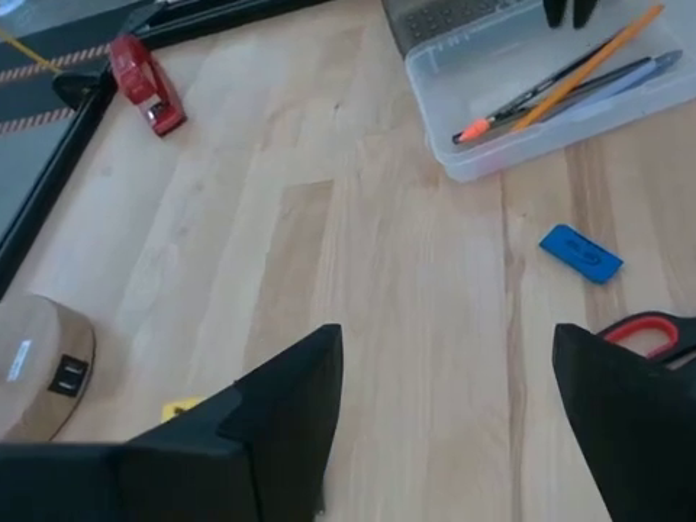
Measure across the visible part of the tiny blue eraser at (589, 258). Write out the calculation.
Actual size ~ 4.7 cm
Edge pixels: (550, 232), (612, 274)
Size in pixels = sqrt((612 - 550)**2 + (274 - 232)**2) = 75 px
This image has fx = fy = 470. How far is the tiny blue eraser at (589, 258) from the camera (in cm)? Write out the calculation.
Distance from the camera = focal length * actual size / size in pixels = 470 * 4.7 / 75 = 29.5 cm
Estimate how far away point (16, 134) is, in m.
2.564
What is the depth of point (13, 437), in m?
0.328
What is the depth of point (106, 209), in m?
0.478
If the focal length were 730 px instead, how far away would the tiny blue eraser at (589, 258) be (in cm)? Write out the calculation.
Distance from the camera = focal length * actual size / size in pixels = 730 * 4.7 / 75 = 45.7 cm
